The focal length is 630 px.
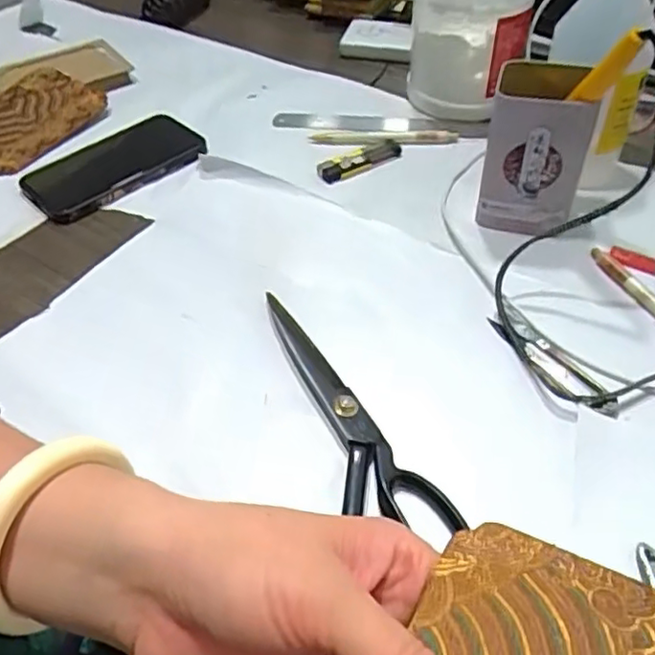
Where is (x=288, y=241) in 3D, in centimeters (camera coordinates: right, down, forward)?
(-3.2, -7.1, 51.9)

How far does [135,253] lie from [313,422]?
0.23 meters

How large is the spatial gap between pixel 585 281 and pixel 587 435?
0.14 metres

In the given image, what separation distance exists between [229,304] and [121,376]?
0.10 metres

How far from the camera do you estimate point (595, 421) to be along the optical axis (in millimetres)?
400

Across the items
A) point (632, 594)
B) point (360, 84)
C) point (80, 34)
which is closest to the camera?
point (632, 594)

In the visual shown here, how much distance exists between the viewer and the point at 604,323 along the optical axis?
45.9 centimetres

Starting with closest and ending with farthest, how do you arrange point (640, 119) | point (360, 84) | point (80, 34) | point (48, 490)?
point (48, 490), point (640, 119), point (360, 84), point (80, 34)

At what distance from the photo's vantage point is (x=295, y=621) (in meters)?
0.18

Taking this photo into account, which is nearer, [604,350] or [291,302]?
[604,350]

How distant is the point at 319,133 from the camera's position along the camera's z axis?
0.65 meters

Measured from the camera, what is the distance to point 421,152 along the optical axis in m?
0.62

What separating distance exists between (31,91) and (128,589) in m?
0.61

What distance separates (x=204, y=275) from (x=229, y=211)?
0.07 metres

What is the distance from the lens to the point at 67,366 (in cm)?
44.9

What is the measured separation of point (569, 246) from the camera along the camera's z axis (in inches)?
20.49

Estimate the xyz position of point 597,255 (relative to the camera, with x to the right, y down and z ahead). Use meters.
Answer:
(0.215, -0.058, 0.502)

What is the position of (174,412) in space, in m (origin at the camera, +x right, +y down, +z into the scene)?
(-0.106, 0.059, 0.436)

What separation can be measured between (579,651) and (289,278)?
1.162ft

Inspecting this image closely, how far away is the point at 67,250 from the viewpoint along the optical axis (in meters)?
0.53

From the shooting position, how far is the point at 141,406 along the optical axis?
1.442ft

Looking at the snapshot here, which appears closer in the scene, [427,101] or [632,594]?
[632,594]

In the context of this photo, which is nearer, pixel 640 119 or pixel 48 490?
pixel 48 490
